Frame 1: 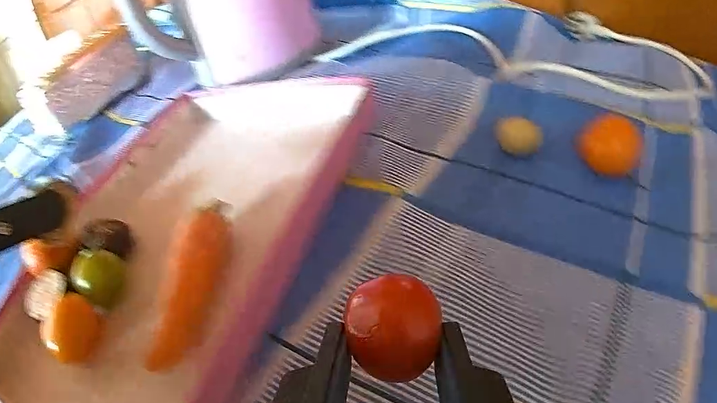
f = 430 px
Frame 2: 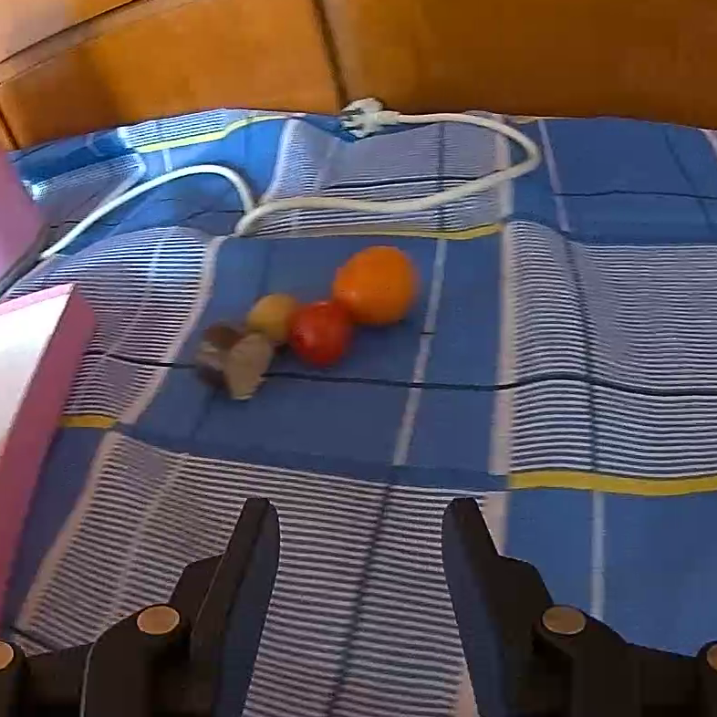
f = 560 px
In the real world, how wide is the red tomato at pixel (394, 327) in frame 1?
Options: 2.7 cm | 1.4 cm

2.7 cm

